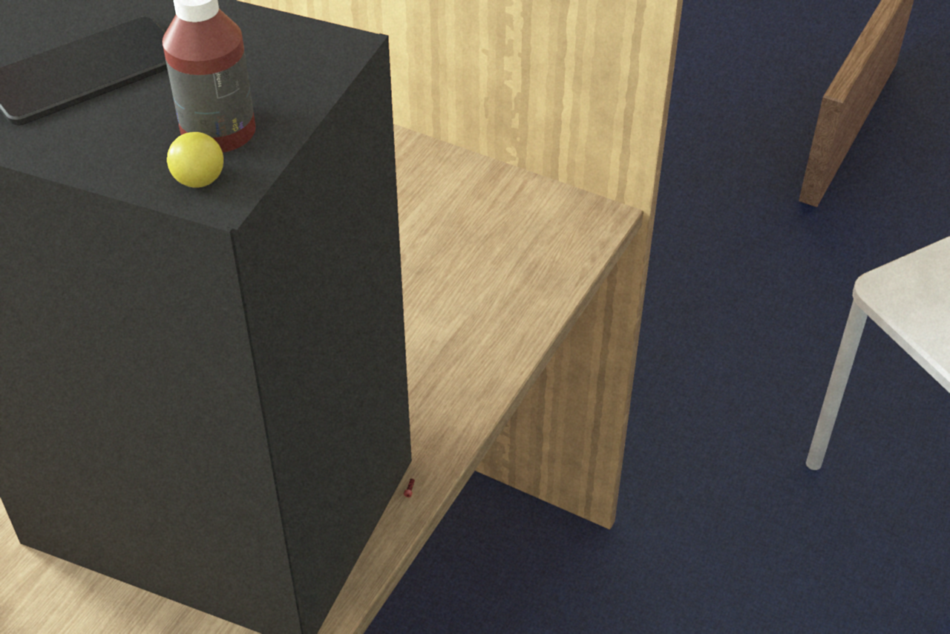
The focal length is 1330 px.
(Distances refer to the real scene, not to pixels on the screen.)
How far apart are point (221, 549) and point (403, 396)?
0.263m

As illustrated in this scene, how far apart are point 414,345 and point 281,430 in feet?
1.753

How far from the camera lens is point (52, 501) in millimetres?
1346

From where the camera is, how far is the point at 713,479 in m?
2.436

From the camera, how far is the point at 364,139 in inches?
44.20

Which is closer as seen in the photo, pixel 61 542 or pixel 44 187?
pixel 44 187

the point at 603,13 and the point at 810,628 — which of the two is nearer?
the point at 603,13

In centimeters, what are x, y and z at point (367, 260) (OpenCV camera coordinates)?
(-9.8, -5.1, 120.9)

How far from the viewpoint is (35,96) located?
103.9 centimetres

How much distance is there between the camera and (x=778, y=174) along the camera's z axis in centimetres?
303.5

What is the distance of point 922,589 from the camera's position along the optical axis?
7.466 ft

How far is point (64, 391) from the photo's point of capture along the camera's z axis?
46.69 inches

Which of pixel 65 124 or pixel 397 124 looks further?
pixel 397 124

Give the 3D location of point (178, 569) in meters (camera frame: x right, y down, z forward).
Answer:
(-0.299, 0.255, 1.343)

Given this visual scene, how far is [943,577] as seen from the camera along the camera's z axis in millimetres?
2291

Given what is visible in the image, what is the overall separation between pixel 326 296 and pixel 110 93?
243 millimetres

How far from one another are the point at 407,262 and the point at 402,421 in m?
0.356
